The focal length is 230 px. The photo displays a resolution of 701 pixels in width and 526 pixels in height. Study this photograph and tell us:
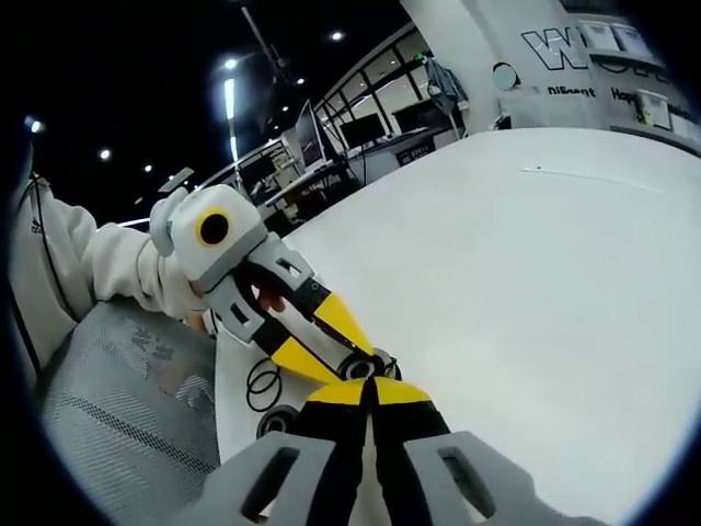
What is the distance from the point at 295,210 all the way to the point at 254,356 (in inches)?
156.29

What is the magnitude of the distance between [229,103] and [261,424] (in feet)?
12.176

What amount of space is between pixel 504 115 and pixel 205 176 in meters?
5.701

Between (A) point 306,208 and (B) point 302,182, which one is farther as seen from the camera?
(A) point 306,208

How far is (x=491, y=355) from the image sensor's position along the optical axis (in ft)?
0.399

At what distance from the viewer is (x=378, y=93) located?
10.875ft

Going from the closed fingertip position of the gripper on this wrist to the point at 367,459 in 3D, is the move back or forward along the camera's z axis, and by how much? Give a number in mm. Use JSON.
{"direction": "back", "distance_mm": 26}

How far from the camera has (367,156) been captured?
2035 mm

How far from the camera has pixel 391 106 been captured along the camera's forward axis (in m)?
3.327

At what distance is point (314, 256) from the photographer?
38.4 cm

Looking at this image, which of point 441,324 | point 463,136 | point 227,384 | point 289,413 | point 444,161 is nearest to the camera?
point 289,413

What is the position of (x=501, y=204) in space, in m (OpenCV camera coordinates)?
(0.186, -0.086, 0.261)

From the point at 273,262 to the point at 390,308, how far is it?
0.351ft

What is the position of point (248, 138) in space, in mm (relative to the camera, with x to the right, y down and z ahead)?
(-2474, -2848, 4062)

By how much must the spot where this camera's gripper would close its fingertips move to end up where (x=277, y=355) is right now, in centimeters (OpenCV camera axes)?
(-5.7, -0.7, 0.7)

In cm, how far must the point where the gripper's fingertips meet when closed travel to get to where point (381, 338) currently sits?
5.4

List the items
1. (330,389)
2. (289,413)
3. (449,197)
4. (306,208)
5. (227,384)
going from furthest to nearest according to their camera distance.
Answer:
(306,208)
(449,197)
(227,384)
(289,413)
(330,389)

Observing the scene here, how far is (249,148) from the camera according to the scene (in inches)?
170.52

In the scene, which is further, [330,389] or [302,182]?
[302,182]

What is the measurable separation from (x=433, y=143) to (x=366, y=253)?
225.2cm

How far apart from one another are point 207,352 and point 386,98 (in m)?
4.389

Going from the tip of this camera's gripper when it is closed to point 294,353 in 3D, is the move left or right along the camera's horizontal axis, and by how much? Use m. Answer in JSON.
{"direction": "left", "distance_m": 0.046}

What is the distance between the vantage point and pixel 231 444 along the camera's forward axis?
0.437 ft

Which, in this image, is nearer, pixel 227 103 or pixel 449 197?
pixel 449 197

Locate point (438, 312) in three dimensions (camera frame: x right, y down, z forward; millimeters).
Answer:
(61, 35, 173)

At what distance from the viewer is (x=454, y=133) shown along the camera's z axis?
2047 mm

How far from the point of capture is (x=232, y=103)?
2315 mm
